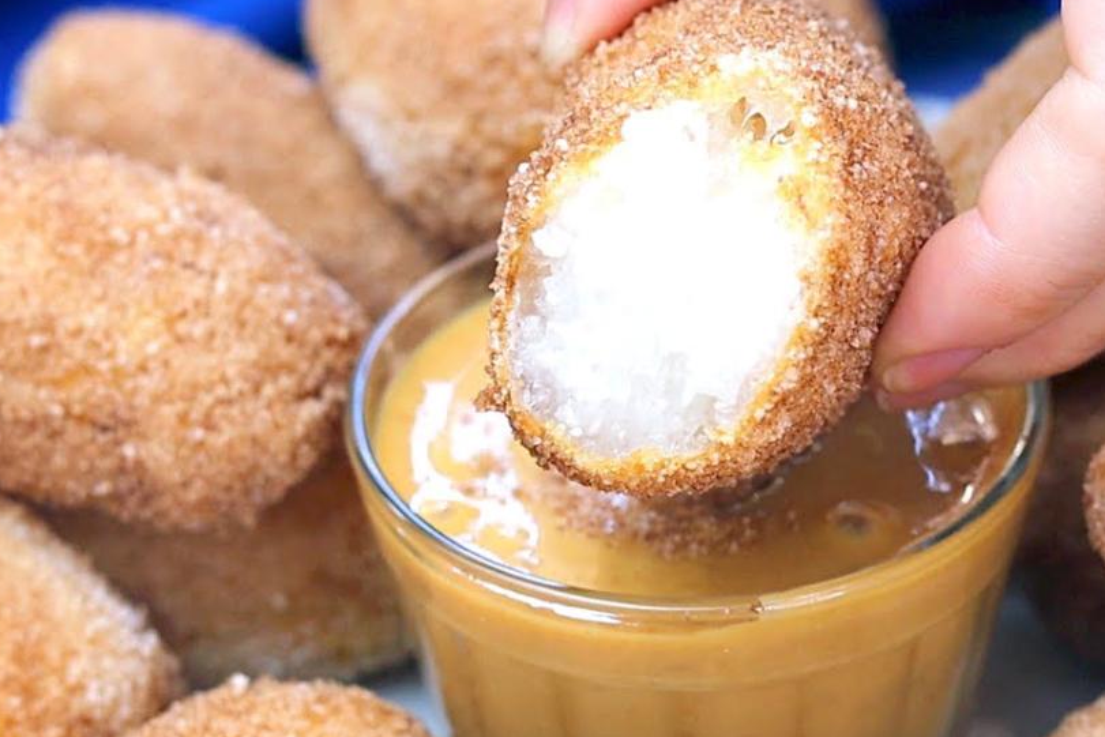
Input: How far into the scene is the glass cup rim near column 641, row 602, counting from the camera? Reply in plain English.
Output: 10.8 inches.
Input: How much does the glass cup rim near column 641, row 602 measure along its longest side? Reply in plain English.
Output: Probably 2.7 inches.
Input: Depth to the fried dough ball near column 226, row 135, please. Reply in plain English.
Output: Around 13.9 inches.
